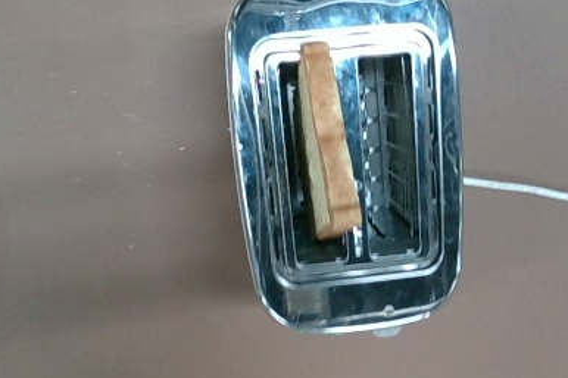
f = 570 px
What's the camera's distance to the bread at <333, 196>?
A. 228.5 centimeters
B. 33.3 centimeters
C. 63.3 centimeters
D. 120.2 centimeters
B
